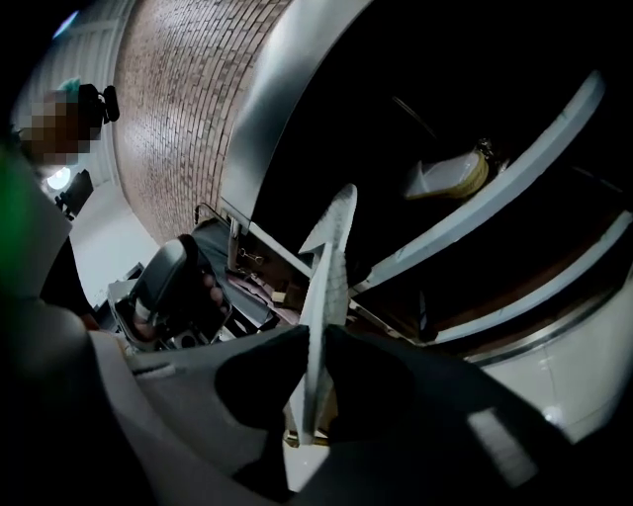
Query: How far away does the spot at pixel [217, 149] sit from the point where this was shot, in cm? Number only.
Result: 67.3
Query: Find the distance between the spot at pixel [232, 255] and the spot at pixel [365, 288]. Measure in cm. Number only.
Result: 33.3
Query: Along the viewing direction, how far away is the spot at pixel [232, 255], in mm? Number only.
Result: 363
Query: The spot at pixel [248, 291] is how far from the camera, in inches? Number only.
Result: 22.5
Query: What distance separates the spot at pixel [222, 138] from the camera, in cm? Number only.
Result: 62.5
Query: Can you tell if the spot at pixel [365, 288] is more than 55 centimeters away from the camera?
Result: no
